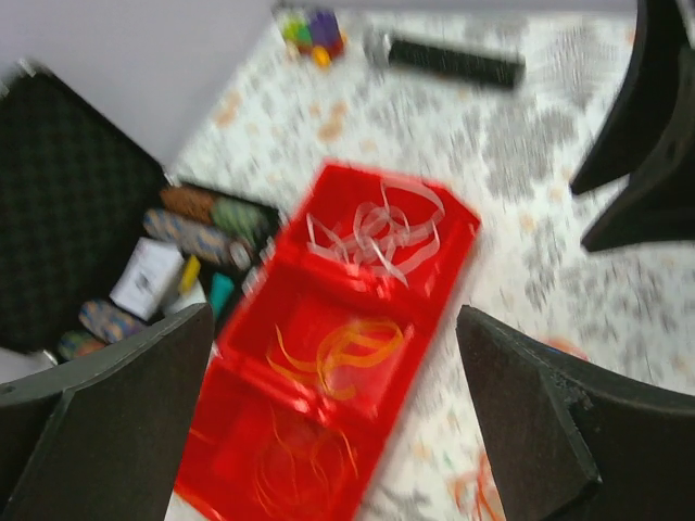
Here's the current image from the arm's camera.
Prompt: What's the straight-line gap from fingertip to the red tray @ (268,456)? (Unit: metres)
Response: around 0.340 m

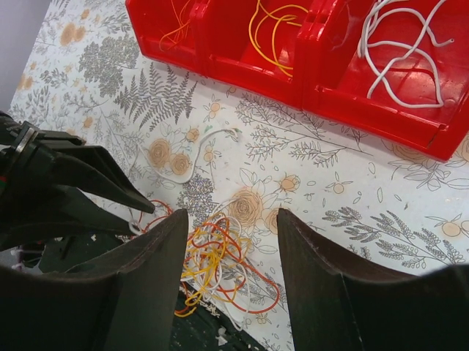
Prompt: What's the straight-line gap from fingertip to the red tray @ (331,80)? (Unit: metres)
Response: around 0.174 m

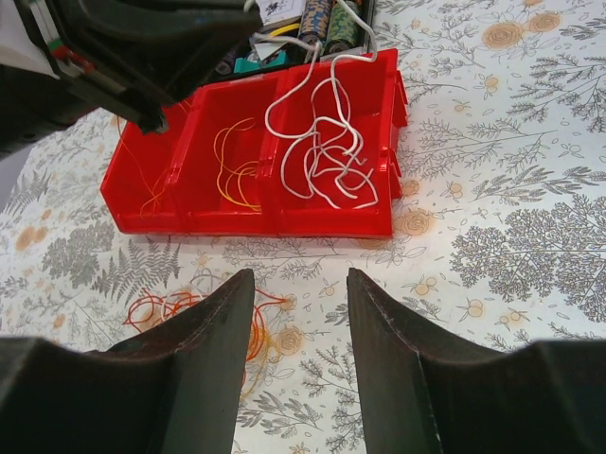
Prompt: What's the straight-line gap from fingertip to the red tray @ (177,163)? (Unit: metres)
Response: around 0.323 m

